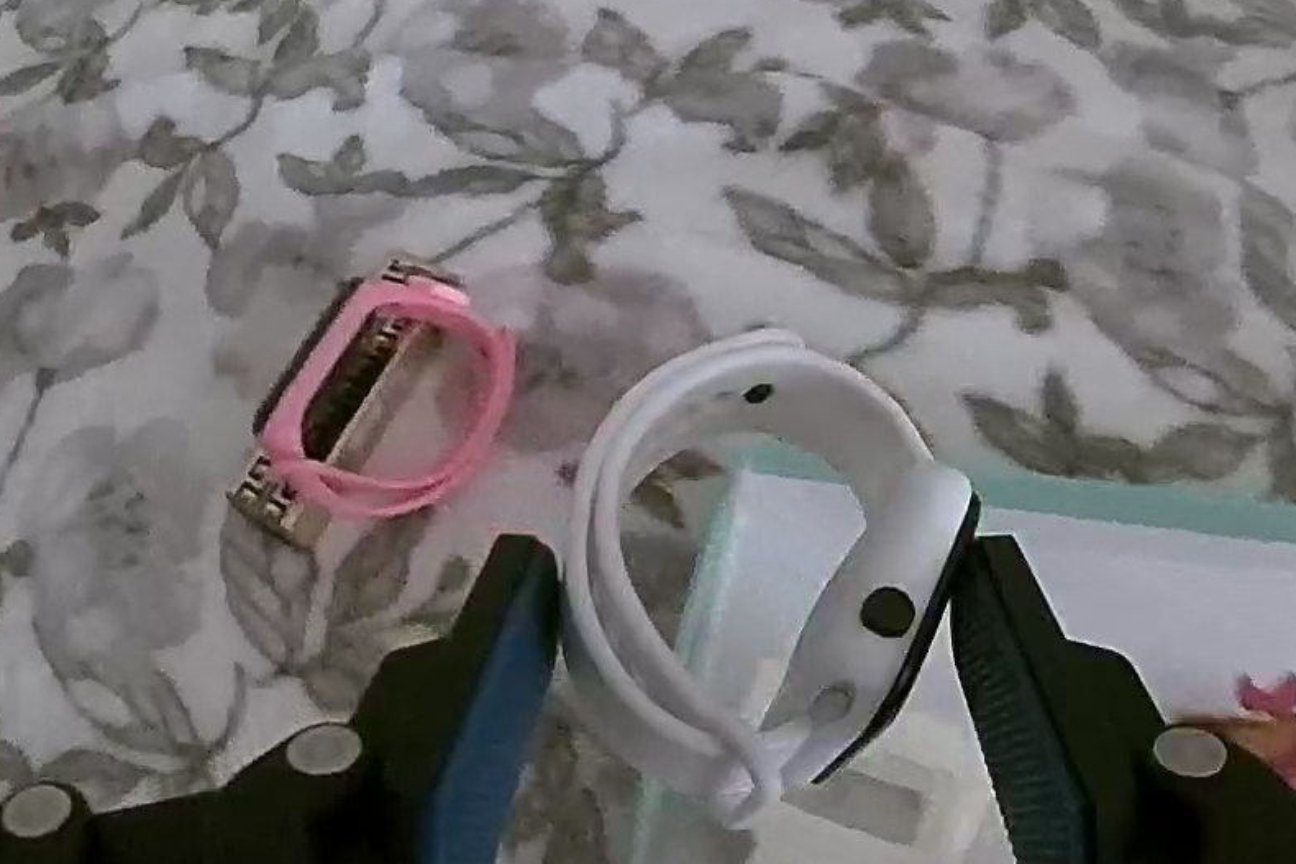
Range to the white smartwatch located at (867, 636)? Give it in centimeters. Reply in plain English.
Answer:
In camera coordinates, the white smartwatch located at (867, 636) has a depth of 10.5 cm.
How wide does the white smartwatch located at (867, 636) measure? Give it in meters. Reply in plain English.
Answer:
The physical width of the white smartwatch located at (867, 636) comes out to 0.045 m.
